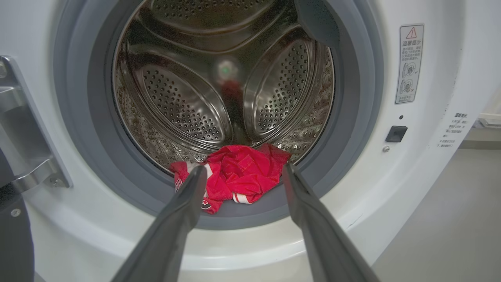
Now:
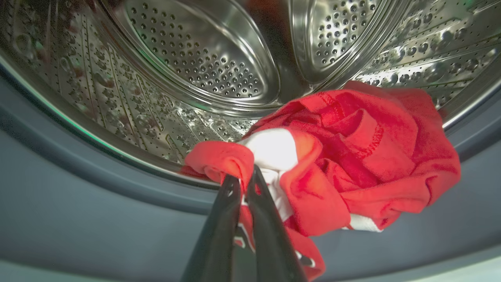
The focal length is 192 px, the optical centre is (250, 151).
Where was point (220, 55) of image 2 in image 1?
[196, 110]
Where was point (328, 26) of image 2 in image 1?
[266, 110]
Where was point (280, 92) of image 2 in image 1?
[232, 141]
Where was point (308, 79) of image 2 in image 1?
[252, 138]
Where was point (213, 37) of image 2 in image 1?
[195, 99]
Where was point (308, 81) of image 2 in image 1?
[251, 139]
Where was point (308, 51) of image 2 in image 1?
[252, 121]
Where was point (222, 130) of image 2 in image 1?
[187, 158]
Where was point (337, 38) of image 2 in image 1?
[271, 118]
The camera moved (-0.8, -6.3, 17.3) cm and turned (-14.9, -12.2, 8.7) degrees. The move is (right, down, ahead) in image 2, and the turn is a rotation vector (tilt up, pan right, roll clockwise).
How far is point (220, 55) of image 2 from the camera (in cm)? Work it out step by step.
Same point in image 1: (196, 110)
Lens distortion: small
With the camera's turn undone = (196, 110) rotated by (14.9, 12.2, -8.7) degrees = (226, 63)
Parallax in y = 63 - 55 = 8 px, too small to triangulate
Depth ≈ 36.2 cm
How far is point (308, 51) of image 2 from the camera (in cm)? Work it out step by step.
Same point in image 1: (252, 121)
Lens distortion: small
With the camera's turn undone = (252, 121) rotated by (14.9, 12.2, -8.7) degrees = (286, 62)
Parallax in x = 286 - 308 = -22 px
Pixels from centre = 286 - 250 = 36 px
Depth = (focal length * move right - pixels from centre * move ahead) / parallax = (192 * (-0.8) - 36 * 17.3) / (-22) = (-153.6 - 622.8) / (-22) = -776.4 / (-22) = 35.3 cm
